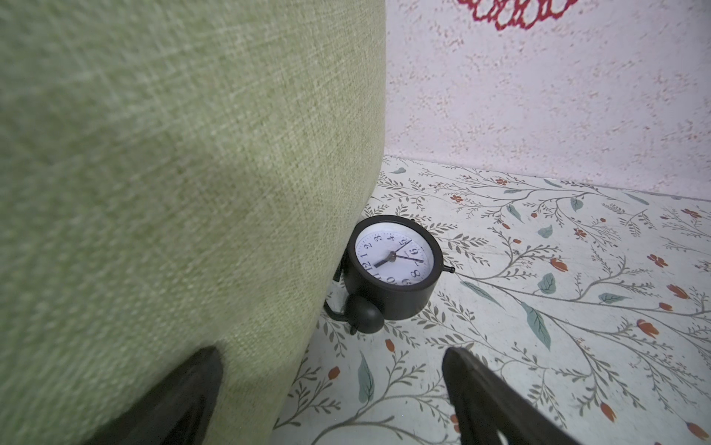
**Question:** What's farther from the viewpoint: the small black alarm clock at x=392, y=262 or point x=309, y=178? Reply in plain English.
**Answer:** Of the small black alarm clock at x=392, y=262 and point x=309, y=178, the more remote from the camera is the small black alarm clock at x=392, y=262.

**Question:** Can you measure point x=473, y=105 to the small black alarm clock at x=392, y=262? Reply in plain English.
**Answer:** The distance from point x=473, y=105 to the small black alarm clock at x=392, y=262 is 11.7 in.

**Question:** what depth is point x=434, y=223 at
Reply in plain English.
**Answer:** The camera sees point x=434, y=223 at a depth of 11.9 in.

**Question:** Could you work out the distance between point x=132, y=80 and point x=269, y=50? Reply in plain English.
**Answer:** The segment joining point x=132, y=80 and point x=269, y=50 has a length of 1.6 in.

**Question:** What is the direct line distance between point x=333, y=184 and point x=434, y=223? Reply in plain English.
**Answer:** The estimated distance from point x=434, y=223 to point x=333, y=184 is 8.2 in.

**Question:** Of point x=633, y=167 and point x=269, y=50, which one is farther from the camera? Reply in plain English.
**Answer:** Of point x=269, y=50 and point x=633, y=167, the one with the larger depth is point x=633, y=167.

